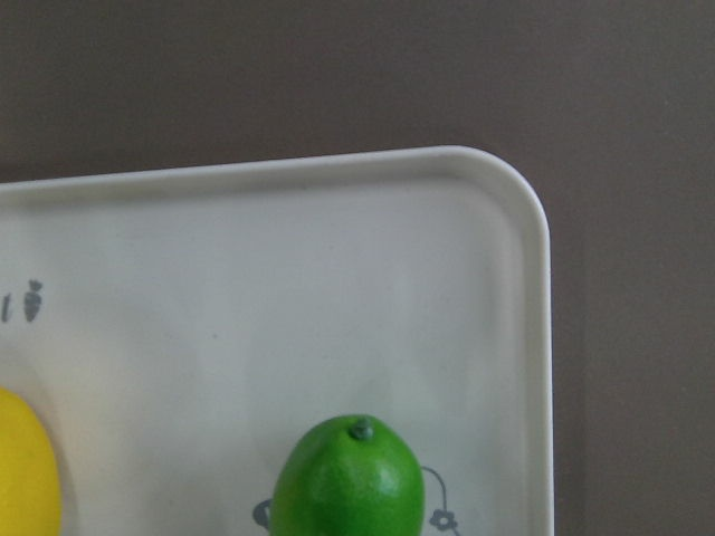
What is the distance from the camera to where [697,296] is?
0.620 feet

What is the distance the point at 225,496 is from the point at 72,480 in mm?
65

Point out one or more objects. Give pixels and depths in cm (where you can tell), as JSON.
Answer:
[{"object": "green lemon", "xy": [348, 482], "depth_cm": 15.9}, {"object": "yellow lemon", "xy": [22, 476]}]

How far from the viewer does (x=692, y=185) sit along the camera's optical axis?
0.598 ft

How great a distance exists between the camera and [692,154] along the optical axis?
180 mm

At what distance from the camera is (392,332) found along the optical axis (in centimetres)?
19.5

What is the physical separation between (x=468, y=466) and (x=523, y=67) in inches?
5.89

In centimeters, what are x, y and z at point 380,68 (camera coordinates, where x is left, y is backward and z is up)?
(-0.8, -18.1, 6.9)

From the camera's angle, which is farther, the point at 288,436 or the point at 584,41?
the point at 288,436

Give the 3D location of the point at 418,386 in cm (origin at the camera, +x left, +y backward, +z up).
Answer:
(-2.3, -19.8, -4.6)

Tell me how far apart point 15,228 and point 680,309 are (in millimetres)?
253

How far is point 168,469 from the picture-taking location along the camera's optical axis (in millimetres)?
210

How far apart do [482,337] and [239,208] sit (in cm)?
10.2

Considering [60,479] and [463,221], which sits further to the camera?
[60,479]

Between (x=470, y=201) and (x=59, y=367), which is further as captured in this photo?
(x=59, y=367)

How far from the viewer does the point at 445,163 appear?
7.24 inches

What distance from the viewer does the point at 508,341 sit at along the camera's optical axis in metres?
0.193

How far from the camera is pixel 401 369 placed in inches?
7.76
